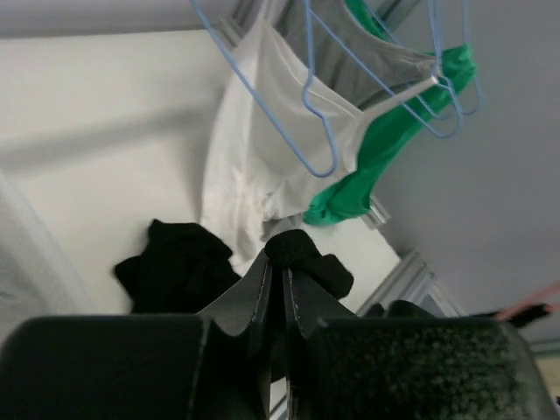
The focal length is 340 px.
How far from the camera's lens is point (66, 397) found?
0.097 ft

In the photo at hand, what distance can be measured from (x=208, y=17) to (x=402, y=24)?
46.4 centimetres

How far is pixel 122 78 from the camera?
0.620 meters

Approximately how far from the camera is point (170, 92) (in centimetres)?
66.3

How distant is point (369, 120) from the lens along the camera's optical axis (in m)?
0.470

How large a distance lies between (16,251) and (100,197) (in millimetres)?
146

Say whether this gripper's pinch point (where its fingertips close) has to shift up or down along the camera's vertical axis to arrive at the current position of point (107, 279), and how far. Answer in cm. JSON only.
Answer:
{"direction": "down", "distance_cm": 6.9}

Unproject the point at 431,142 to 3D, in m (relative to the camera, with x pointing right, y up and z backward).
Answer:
(0.296, 0.145, -0.676)

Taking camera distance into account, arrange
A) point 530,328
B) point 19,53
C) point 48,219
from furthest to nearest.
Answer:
point 530,328 → point 19,53 → point 48,219

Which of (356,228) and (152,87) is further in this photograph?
(356,228)

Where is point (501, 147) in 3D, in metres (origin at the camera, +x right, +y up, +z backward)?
(0.391, 0.121, -0.605)

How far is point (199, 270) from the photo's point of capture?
47.8 centimetres

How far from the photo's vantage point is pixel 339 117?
0.479m

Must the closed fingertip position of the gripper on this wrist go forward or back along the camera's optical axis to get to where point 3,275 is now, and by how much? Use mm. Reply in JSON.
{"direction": "forward", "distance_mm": 217}

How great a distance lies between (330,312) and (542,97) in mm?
642

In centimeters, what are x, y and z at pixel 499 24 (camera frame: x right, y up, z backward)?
(33.8, 29.8, -52.9)

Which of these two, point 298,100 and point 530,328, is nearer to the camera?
point 298,100

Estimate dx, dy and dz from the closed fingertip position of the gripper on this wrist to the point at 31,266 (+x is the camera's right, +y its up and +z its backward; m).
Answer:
(-0.271, -0.038, -0.219)

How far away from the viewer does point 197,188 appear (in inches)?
23.39

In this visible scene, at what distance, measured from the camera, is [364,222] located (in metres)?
0.777

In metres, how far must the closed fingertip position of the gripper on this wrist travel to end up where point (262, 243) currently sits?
0.454

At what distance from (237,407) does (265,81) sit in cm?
51.2

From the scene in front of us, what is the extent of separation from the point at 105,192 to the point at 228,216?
0.190 meters

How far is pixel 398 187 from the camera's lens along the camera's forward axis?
0.766 m

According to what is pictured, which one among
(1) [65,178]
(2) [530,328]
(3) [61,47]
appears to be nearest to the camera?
(1) [65,178]

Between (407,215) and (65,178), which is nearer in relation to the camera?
(65,178)

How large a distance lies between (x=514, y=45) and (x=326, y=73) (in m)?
0.291
